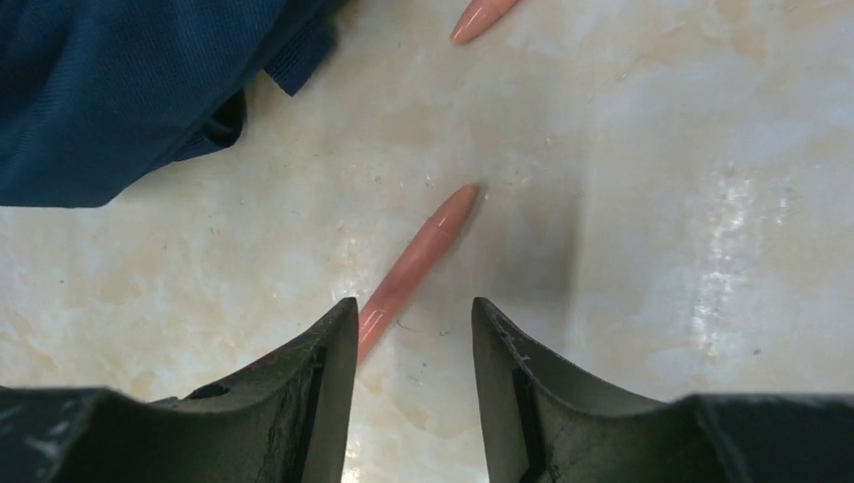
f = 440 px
Prompt: How far from the camera would you say the orange pencil at 425,251 is, in cm?
Response: Maybe 15.6 cm.

Prompt: Determine the left-right offset of the orange pencil at 425,251 from the fingertips. Use cm.
Response: Looks like 0.3 cm to the right.

